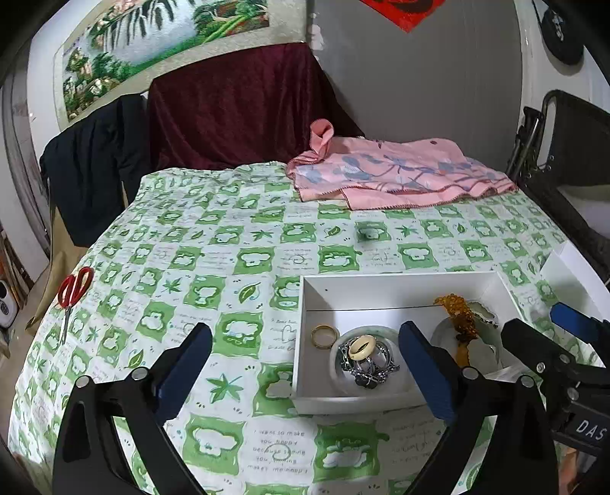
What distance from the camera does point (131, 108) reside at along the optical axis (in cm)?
47.7

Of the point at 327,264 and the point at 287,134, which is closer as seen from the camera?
the point at 327,264

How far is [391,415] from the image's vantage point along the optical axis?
13.2 centimetres

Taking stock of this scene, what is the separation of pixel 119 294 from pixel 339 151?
1.805 feet

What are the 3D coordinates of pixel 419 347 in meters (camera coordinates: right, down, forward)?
(0.048, 0.038, 0.087)

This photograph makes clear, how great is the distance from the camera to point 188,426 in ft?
0.41

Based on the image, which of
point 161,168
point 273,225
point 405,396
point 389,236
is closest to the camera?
point 405,396

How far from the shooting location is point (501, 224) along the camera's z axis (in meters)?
0.30

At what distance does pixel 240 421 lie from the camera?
133mm

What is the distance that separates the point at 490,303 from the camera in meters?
0.17

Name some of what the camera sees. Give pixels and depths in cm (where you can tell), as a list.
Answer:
- pink floral cloth [397,175]: 38.8 cm
- pale bangle [339,350]
- amber bead bracelet [459,314]
- cream ring [362,347]
- dark chair [572,152]
- gold ring [324,336]

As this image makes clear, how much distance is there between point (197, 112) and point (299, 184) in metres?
0.33

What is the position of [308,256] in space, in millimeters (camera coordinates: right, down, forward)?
(2, -3, 263)

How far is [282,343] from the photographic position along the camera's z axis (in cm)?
18.4

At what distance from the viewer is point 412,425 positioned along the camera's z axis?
0.402 ft

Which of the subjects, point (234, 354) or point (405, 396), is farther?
point (234, 354)

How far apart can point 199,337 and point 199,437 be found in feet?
0.34

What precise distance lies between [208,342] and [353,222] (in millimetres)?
252
